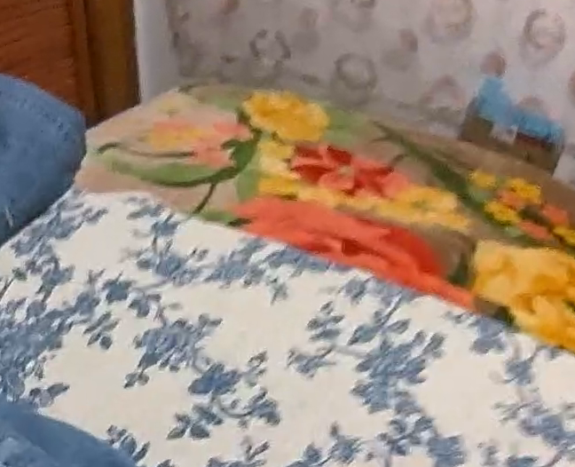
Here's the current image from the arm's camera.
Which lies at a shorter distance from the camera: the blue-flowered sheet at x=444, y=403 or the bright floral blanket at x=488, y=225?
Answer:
The blue-flowered sheet.
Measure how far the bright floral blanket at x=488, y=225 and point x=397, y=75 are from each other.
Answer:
Around 1074 mm.
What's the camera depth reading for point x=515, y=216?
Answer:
Around 1031 mm.
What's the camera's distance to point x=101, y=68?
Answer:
Around 1241 mm.
